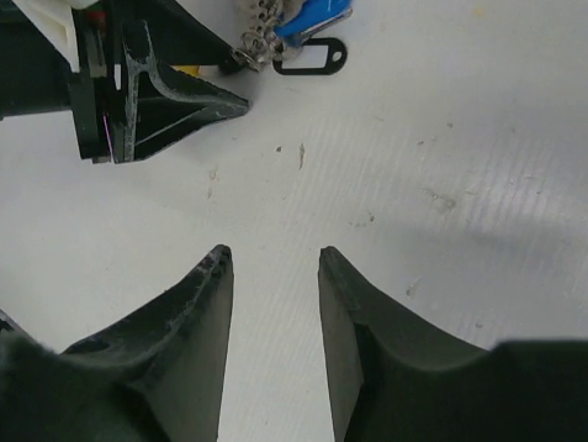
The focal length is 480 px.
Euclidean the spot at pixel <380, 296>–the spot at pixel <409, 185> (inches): 6.2
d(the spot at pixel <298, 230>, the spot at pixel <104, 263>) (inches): 7.1
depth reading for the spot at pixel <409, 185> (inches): 9.9
